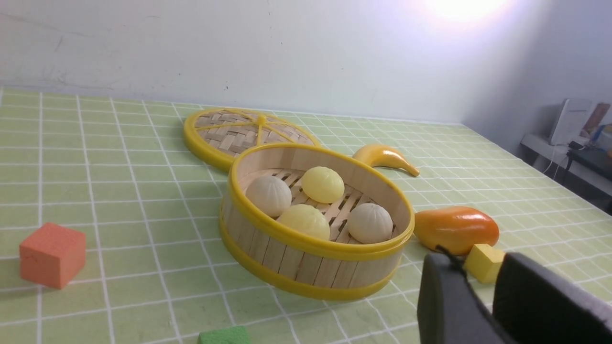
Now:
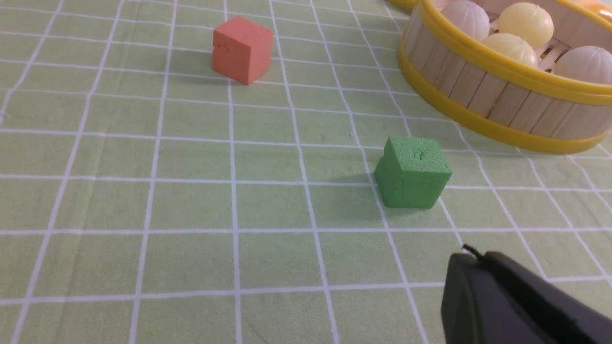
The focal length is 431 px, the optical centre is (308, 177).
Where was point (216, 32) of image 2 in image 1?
[22, 246]
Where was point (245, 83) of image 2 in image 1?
[58, 287]
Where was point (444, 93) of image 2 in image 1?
[257, 261]
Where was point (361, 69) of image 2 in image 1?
[183, 244]
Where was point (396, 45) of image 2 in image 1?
[217, 211]
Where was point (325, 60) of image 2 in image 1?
[147, 241]
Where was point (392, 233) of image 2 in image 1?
out of view
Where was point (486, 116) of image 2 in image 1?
[294, 279]
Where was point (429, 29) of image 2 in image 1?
[237, 208]
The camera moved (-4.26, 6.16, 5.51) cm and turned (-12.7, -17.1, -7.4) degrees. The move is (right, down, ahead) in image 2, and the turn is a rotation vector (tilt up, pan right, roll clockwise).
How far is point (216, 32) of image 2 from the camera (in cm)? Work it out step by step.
Same point in image 1: (22, 246)
Lens distortion: small
With the camera's turn undone = (22, 246) rotated by (12.7, 17.1, 7.4) degrees = (181, 122)
Disparity in y = 122 − 32 = 90 px
Pixels from centre = 122 − 177 = -55 px
Depth = (focal length × move down − pixels from centre × move ahead) / disparity = (431 × 6.16 − (-55) × 5.51) / 90 = (2654.96 − (-303.05)) / 90 = 2958.01 / 90 = 32.9 cm
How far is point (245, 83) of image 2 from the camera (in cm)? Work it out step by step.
Same point in image 1: (58, 287)
Lens distortion: small
With the camera's turn undone = (58, 287) rotated by (12.7, 17.1, 7.4) degrees = (208, 161)
Disparity in y = 161 − 83 = 78 px
Pixels from centre = 161 − 177 = -16 px
Depth = (focal length × move down − pixels from centre × move ahead) / disparity = (431 × 6.16 − (-16) × 5.51) / 78 = (2654.96 − (-88.16)) / 78 = 2743.12 / 78 = 35.2 cm
